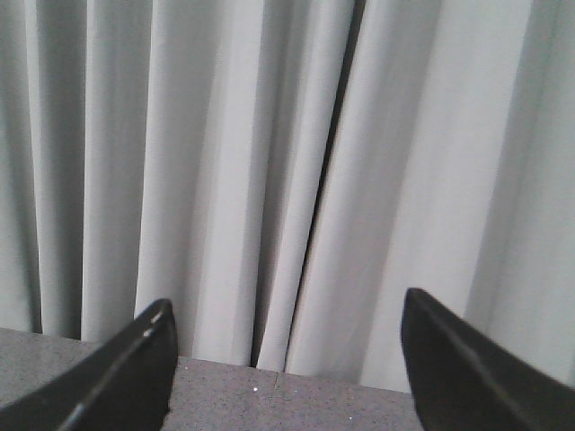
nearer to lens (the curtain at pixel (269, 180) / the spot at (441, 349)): the spot at (441, 349)
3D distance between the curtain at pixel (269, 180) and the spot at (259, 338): 9.5 in
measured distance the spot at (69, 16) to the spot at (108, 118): 5.9 in
